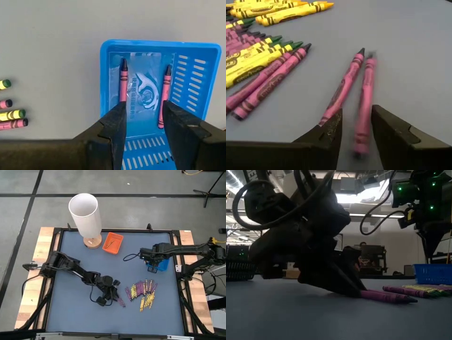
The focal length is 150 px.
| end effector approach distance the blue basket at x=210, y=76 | 5.0 cm |
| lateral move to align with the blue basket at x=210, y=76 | 7.0 cm right |
